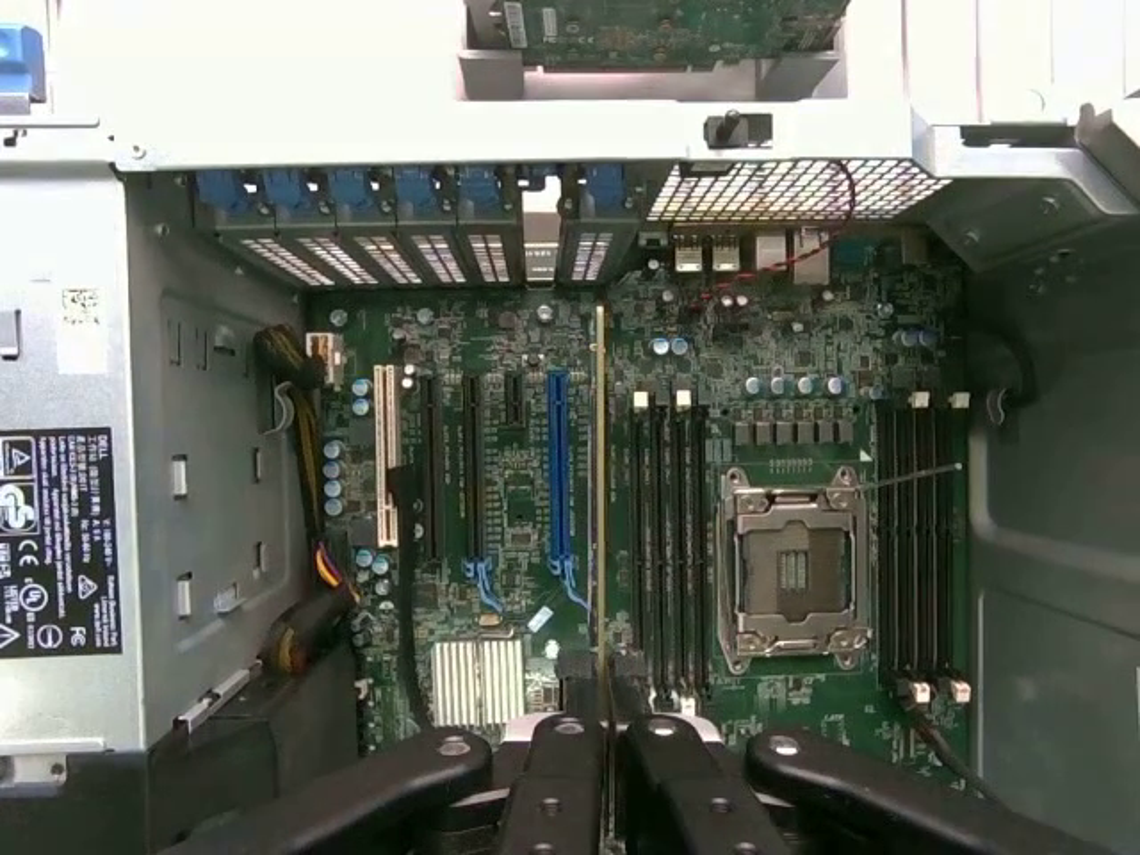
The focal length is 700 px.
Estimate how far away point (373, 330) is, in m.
0.342
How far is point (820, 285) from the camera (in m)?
0.349
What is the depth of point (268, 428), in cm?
29.6
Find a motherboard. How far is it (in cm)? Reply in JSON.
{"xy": [766, 542], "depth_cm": 34.8}
